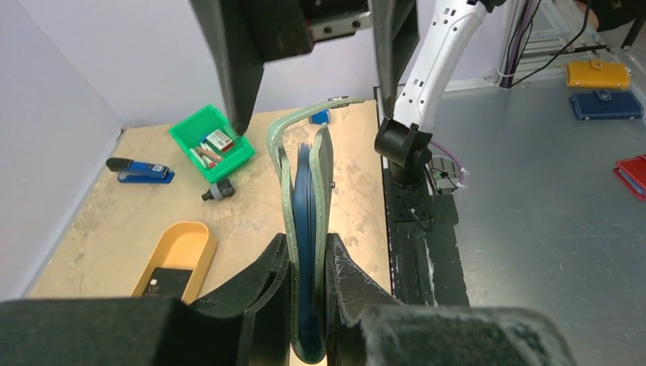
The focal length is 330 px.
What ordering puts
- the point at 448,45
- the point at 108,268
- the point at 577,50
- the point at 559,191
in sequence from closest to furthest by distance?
1. the point at 448,45
2. the point at 559,191
3. the point at 108,268
4. the point at 577,50

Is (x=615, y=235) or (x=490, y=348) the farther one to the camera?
(x=615, y=235)

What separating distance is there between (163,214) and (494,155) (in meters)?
0.698

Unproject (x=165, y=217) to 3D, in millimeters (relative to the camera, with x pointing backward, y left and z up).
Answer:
(-700, 348, -68)

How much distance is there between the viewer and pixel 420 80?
49.6 cm

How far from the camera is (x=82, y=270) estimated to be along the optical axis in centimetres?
65.2

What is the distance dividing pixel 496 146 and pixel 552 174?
113 mm

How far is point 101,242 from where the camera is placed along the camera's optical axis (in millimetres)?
686

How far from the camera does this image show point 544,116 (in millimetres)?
684

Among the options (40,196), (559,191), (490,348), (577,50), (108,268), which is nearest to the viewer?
(490,348)

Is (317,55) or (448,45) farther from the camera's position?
(317,55)

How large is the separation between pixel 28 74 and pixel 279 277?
0.926 metres

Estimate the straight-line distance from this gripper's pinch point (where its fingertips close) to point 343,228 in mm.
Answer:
466

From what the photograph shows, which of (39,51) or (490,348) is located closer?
(490,348)

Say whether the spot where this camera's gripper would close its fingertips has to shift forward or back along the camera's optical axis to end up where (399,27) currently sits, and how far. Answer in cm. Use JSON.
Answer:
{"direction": "forward", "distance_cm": 3.3}

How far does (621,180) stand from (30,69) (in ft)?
3.934

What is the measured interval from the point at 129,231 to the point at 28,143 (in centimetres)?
28.7

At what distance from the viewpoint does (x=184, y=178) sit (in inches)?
30.03

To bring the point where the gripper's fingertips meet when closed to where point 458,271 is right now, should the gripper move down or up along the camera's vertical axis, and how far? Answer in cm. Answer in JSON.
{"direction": "down", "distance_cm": 11.0}

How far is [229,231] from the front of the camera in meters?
0.648

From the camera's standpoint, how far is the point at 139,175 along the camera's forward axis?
2.516 ft

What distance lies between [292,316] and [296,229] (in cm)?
2.8

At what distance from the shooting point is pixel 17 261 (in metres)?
0.656

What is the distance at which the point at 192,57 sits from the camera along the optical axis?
0.779 meters

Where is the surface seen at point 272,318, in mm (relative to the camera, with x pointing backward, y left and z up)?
(-70, 12, -28)

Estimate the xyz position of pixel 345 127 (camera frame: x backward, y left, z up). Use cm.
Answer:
(-77.7, -4.2, 13.8)

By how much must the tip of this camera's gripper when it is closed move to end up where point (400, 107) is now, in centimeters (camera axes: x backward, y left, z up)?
(-37.3, -12.3, 14.9)
